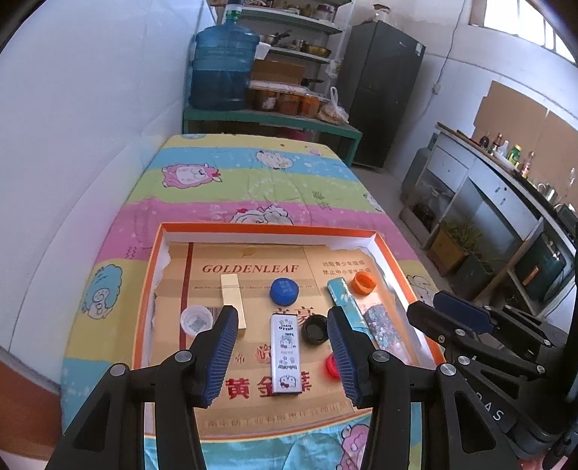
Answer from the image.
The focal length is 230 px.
1. What's the distance to the tray at pixel column 251, row 229 from the camera position?
285 millimetres.
2. Taking 1000 millimetres as the threshold, is the spot at pixel column 335, row 142 beyond it from the camera?
Yes.
3. Estimate depth: the spot at pixel column 184, row 145.
525 millimetres.
4. I'd like the distance from the camera to the spot at pixel column 388, row 137.
2002 millimetres.
